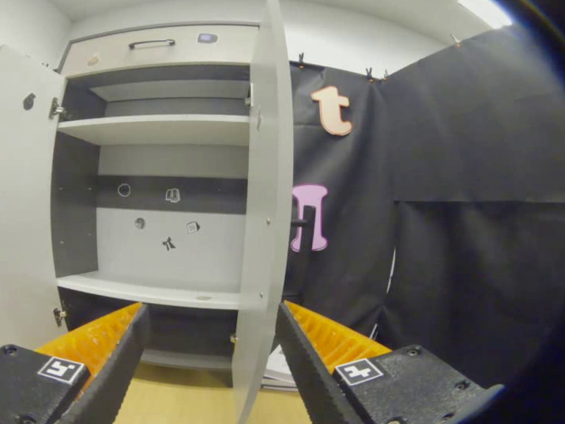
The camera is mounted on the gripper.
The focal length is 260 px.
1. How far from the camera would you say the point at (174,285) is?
Approx. 658 millimetres.
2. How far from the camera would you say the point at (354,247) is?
Approx. 1163 millimetres.
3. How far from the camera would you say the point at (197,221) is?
Approx. 783 millimetres.
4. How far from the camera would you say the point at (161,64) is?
Approx. 435 millimetres.
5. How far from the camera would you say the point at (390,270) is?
Approx. 1198 millimetres.
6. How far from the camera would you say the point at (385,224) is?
Approx. 1185 millimetres.
